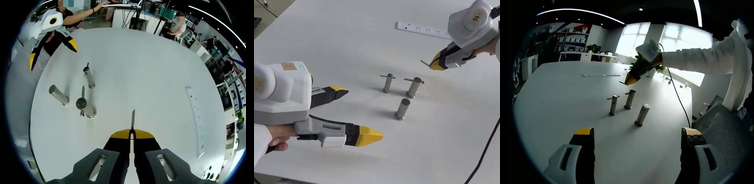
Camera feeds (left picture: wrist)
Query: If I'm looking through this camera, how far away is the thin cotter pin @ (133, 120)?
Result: 17.5cm
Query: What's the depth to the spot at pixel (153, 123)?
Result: 18.3cm
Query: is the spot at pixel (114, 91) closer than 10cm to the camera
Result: No
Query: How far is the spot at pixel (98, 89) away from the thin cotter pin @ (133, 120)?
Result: 11.1cm
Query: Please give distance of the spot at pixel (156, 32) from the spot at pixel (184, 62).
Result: 177.6cm
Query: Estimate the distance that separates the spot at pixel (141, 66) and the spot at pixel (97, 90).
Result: 15.9cm
